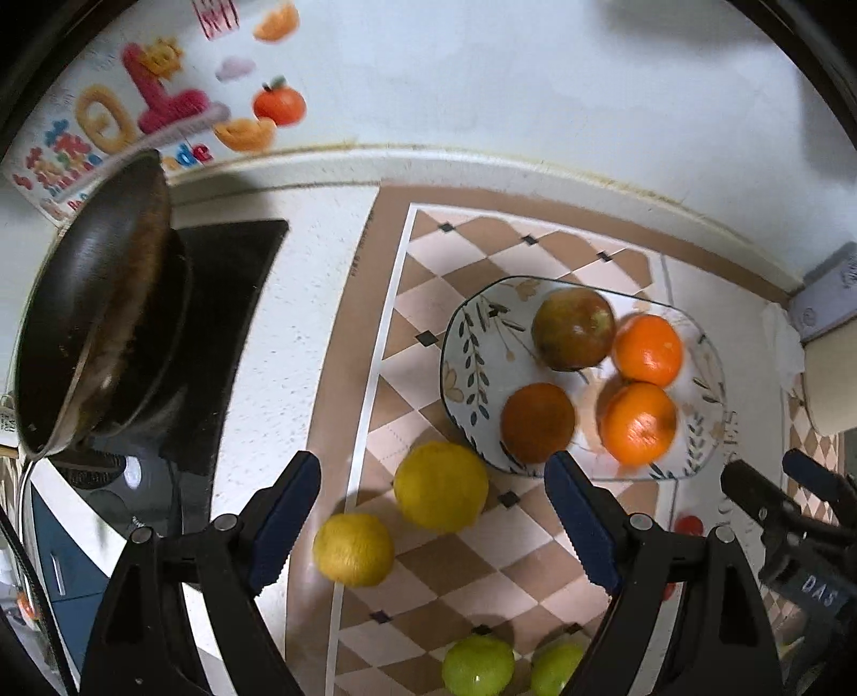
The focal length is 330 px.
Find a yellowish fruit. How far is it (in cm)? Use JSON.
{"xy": [442, 482], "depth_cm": 18.7}
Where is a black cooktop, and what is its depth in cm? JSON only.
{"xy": [162, 489], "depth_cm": 22.8}
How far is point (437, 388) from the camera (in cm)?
25.8
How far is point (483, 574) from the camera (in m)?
0.215
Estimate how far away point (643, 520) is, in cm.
6.7
